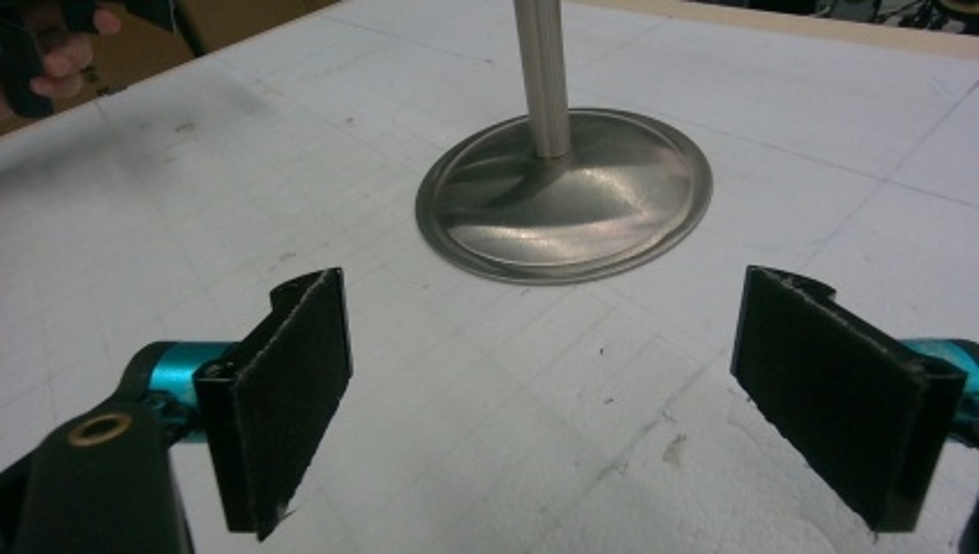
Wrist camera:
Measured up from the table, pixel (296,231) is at 0.0 in.
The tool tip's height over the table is 2.5 in.
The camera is 5.8 in above the table.
